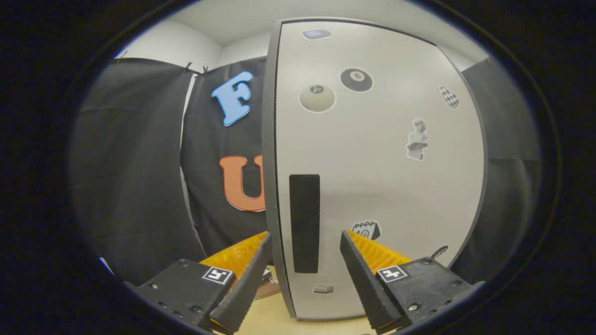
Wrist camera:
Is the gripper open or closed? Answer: The gripper is open, with a gap between its two fingers.
Range to the shoe cabinet door near <375, 179> (inches)? Answer: 6.7 in.
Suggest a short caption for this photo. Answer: Robot gripper facing a sticker-covered white door
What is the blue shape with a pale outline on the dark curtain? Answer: It is a large letter F.
Distance of the spot at <203, 221> from the lens (inches)? Answer: 31.3 in.
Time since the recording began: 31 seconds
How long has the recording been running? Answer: The recording has been running for 31 seconds.
